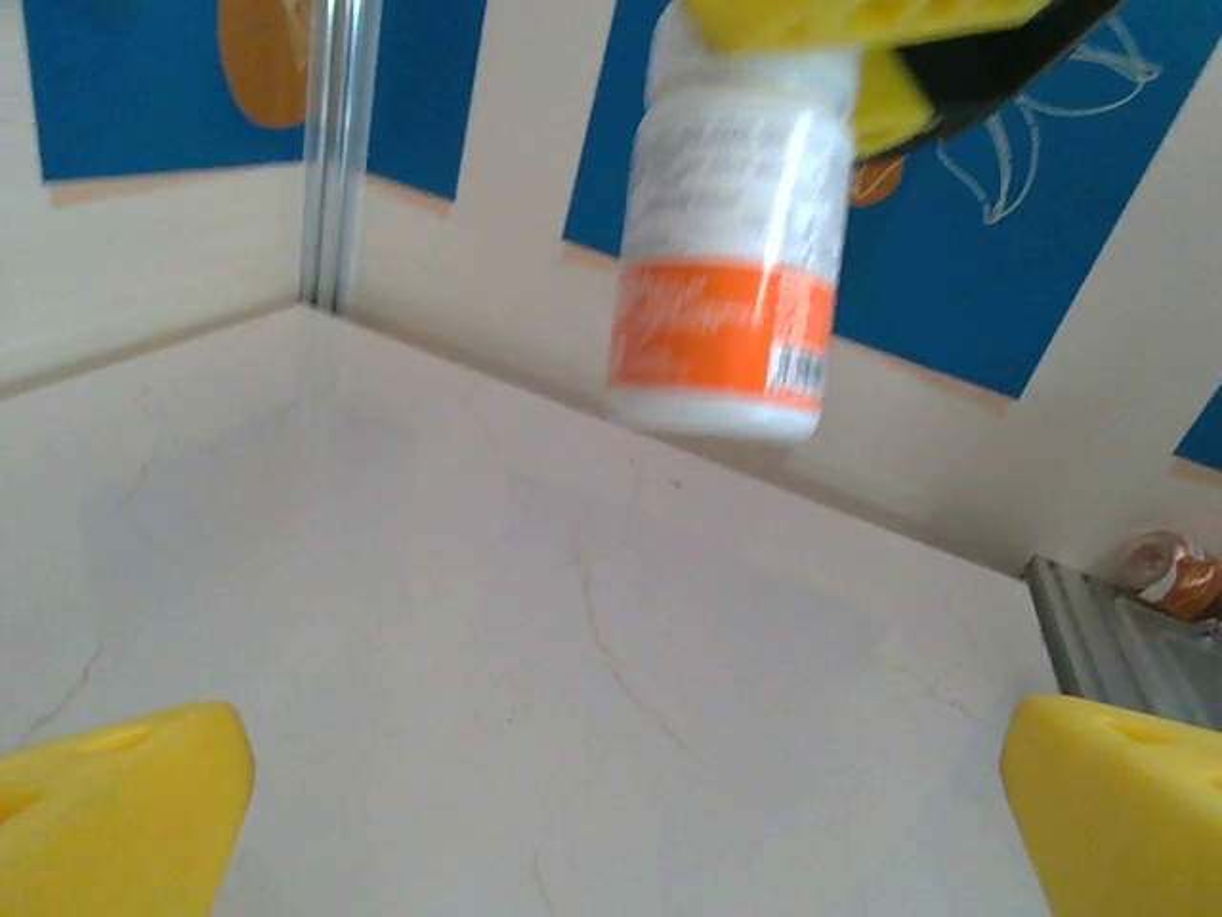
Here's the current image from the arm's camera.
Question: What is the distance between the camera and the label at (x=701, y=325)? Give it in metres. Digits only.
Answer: 0.14

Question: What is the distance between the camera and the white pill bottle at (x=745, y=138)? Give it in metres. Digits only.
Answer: 0.13

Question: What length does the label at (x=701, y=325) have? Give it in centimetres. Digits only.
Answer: 4

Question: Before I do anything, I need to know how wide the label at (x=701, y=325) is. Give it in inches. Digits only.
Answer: 1

